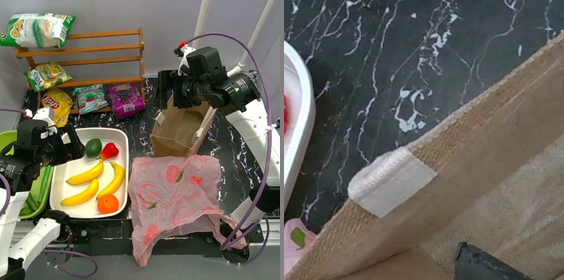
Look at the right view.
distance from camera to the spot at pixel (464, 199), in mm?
about 416 mm
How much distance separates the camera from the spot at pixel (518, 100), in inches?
about 10.4 in
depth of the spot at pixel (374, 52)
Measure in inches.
about 19.6 in
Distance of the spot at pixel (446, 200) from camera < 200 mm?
no
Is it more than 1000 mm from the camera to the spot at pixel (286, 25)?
no
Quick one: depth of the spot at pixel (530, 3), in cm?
about 48.1 cm
